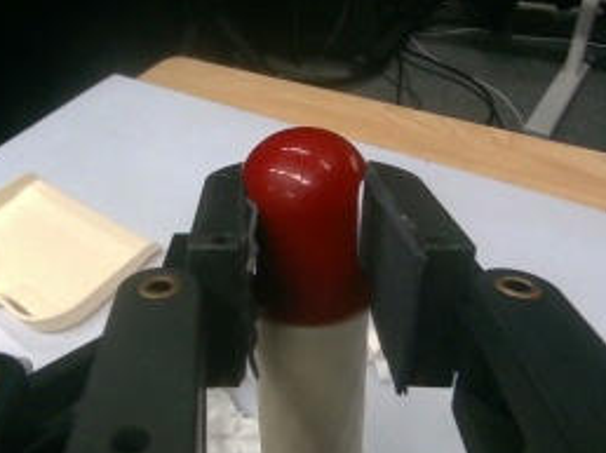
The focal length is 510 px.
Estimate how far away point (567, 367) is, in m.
0.055
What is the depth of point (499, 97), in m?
1.586
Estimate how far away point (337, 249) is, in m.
0.094
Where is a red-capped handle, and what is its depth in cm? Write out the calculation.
Pixel: (304, 165)
Endpoints: (304, 127), (308, 324)
Apparent span = √((308 − 304)² + (324 − 127)²) = 197 px
True span ≈ 3.8 cm
Depth = focal length × true span ÷ apparent span = 510 × 3.8 ÷ 197 = 9.8 cm
